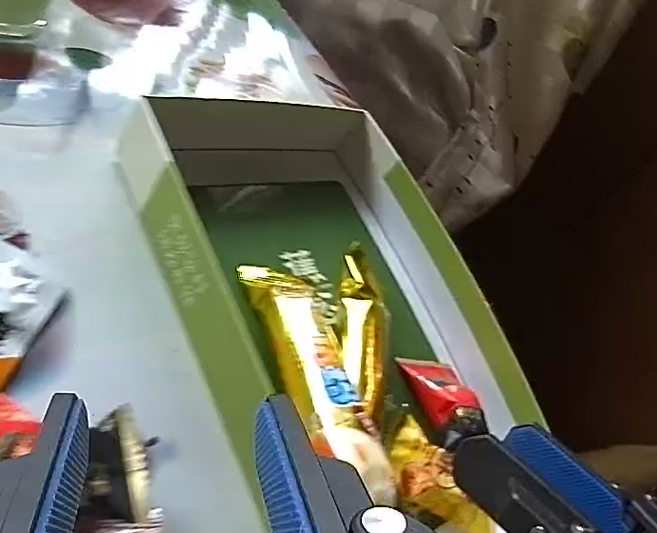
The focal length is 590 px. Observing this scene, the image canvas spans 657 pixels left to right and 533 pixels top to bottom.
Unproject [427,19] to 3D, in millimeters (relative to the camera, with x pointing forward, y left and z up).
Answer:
(651, -131, 287)

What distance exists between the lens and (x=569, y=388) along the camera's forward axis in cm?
95.8

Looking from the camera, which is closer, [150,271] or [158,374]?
[158,374]

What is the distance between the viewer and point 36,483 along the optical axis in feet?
0.261

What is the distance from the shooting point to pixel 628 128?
803 millimetres

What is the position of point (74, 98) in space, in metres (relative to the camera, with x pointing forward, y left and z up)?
(0.262, 0.122, 0.085)

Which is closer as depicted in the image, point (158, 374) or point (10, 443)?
point (10, 443)

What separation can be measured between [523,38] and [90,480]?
648 millimetres

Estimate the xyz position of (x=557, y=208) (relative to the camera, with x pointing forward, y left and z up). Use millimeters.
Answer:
(944, -396, 94)

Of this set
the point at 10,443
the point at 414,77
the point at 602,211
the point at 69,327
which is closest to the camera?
the point at 10,443

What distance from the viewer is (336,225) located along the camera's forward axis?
313 mm

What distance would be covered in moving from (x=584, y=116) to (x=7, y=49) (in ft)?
2.654

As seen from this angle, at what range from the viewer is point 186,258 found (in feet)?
0.708

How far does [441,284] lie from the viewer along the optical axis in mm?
311

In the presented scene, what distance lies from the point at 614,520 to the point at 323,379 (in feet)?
0.397

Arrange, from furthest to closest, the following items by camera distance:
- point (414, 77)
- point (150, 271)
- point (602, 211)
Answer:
1. point (602, 211)
2. point (414, 77)
3. point (150, 271)

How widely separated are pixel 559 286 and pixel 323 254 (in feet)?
2.587

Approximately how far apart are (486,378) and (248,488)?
145 millimetres

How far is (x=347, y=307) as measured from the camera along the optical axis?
0.852 ft

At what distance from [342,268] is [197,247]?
86mm

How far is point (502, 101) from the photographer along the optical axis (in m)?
0.647

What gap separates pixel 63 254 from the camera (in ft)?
0.692

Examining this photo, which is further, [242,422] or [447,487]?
[447,487]
